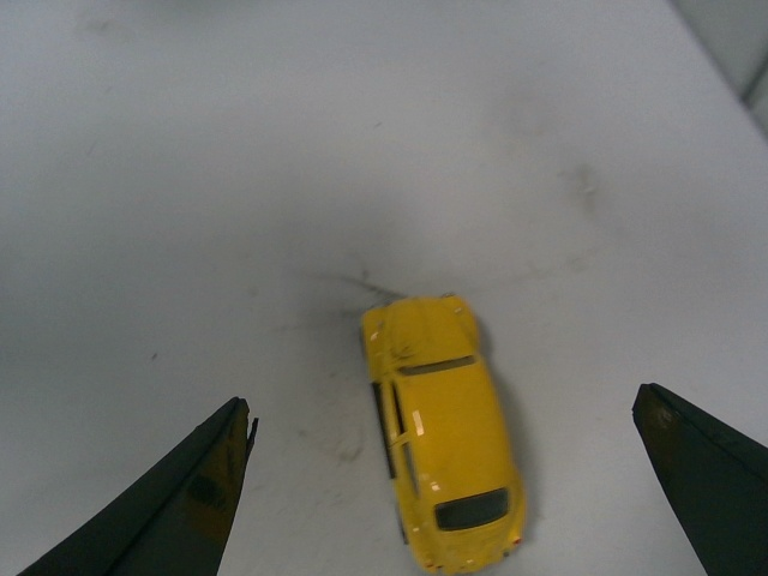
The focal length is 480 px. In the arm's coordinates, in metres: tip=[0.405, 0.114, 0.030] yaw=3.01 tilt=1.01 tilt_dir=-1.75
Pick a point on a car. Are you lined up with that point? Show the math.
Car: pixel (457, 483)
Spot straight below the gripper: (380, 468)
Error right in the image: about 0.022 m
Error up in the image: about -0.008 m
Image right, in the arm's axes = (cos(yaw), sin(yaw)) = (cos(3.01), sin(3.01)) = (-0.991, 0.131)
Image up, in the arm's axes = (-sin(yaw), cos(yaw)) = (-0.131, -0.991)
Move = error right * image right + error up * image up = 0.022 * (-0.991, 0.131) + (-0.008) * (-0.131, -0.991) = (-0.021, 0.011) m
New position = tip + move = (0.405, 0.114) + (-0.021, 0.011) = (0.384, 0.125) m
Length of the move = sqrt((-0.021)^2 + 0.011^2) = 0.024 m
Lined up (within 0.02 m)? 0.024 >= 0.02, so no
